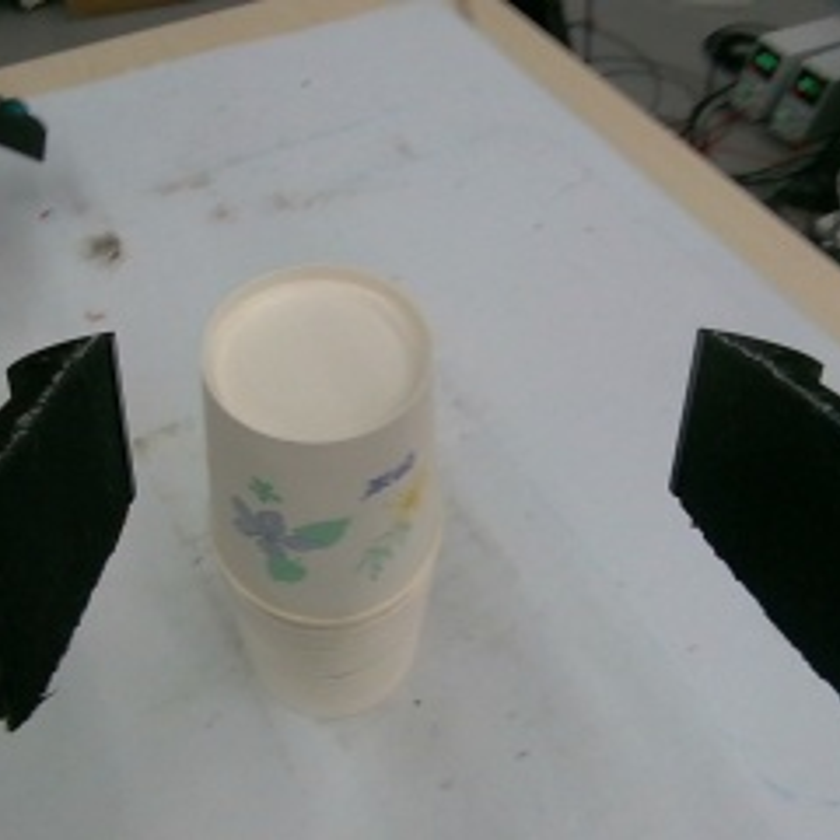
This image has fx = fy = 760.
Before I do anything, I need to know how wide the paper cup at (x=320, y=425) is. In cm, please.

5.5

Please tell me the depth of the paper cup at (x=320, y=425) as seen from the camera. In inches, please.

6.5

